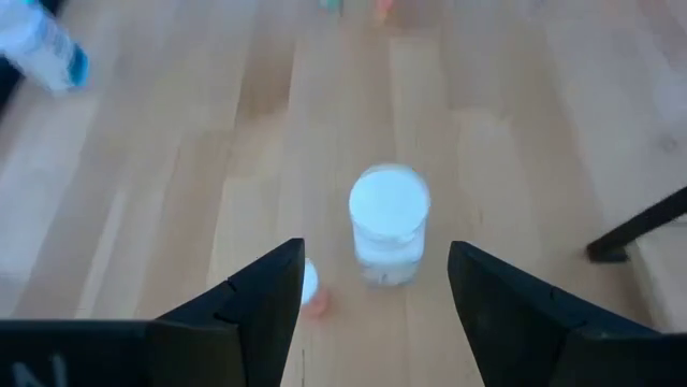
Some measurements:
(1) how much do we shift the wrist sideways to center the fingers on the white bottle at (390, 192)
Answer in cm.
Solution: 1.1 cm to the right
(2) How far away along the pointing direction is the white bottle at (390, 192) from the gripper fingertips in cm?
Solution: 6.4 cm
